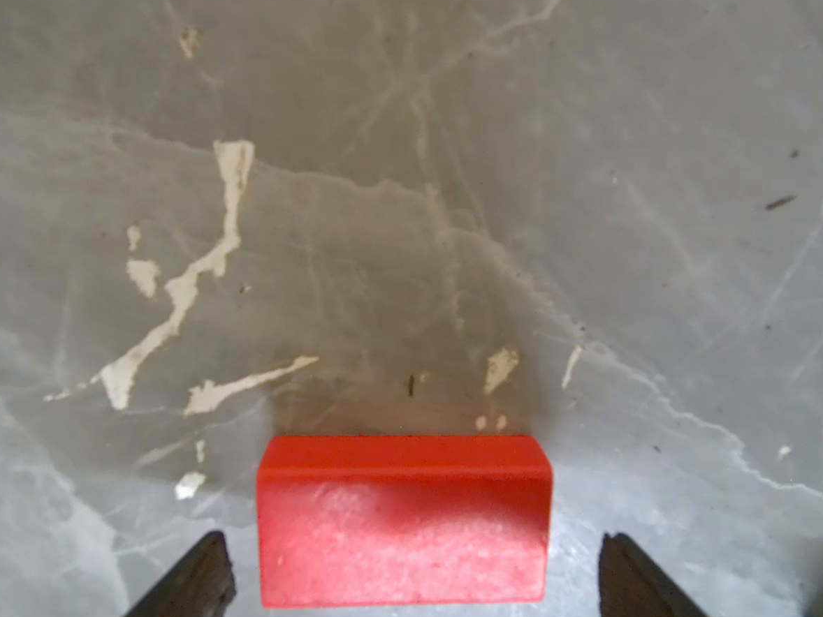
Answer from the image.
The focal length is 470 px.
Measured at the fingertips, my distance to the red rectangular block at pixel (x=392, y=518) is 0.009 meters.
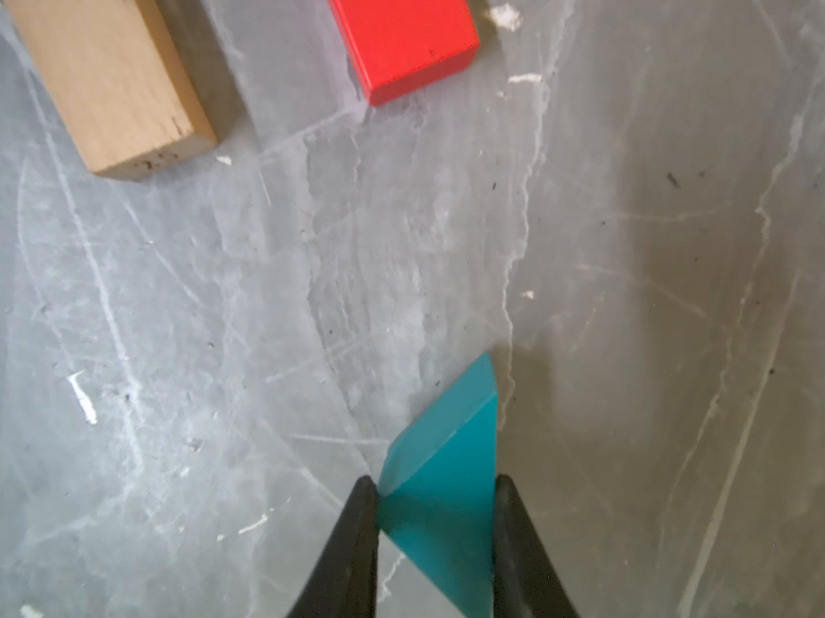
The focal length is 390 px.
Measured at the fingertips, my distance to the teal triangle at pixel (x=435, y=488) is 0.015 meters.
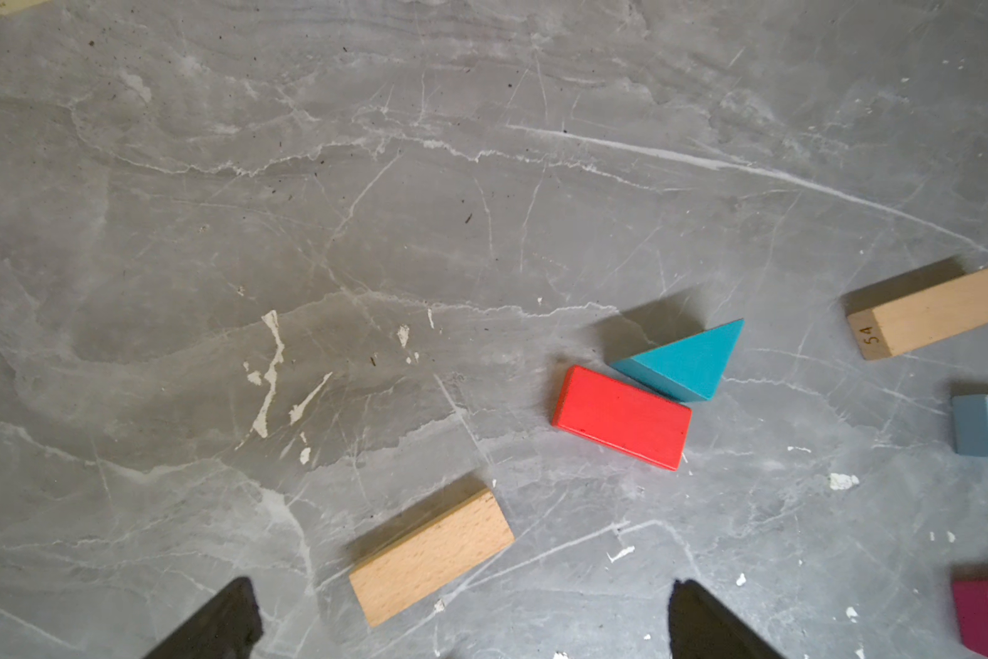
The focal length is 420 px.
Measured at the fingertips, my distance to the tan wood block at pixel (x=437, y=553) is 0.099 meters.
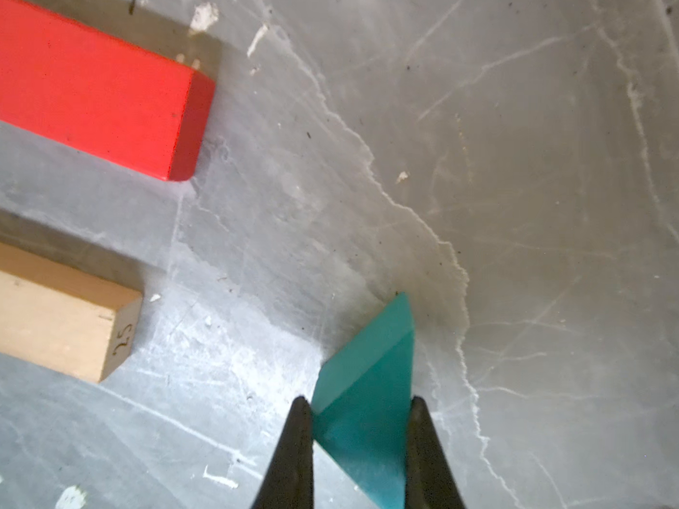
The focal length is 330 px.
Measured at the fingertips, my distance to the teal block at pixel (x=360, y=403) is 0.014 meters.
